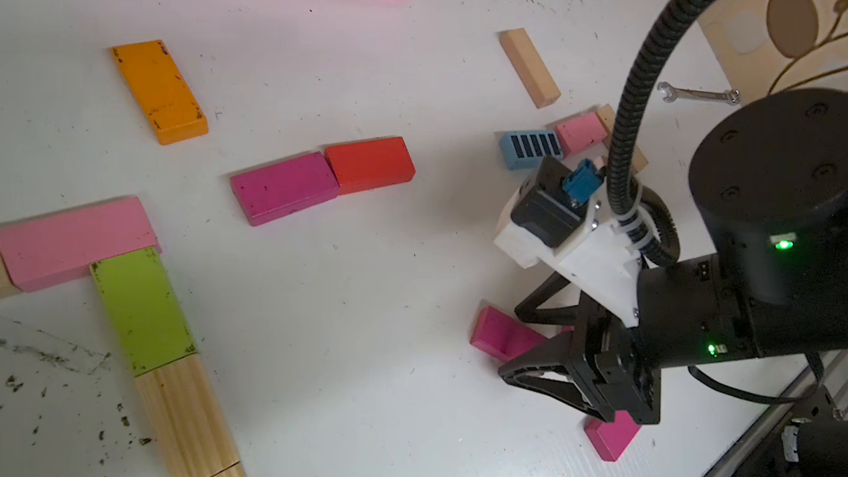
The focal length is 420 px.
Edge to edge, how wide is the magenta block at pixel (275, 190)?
about 3.2 cm
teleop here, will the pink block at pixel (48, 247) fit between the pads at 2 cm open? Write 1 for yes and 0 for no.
0
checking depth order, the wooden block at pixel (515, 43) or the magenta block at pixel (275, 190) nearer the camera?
the magenta block
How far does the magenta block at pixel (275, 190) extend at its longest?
about 6.0 cm
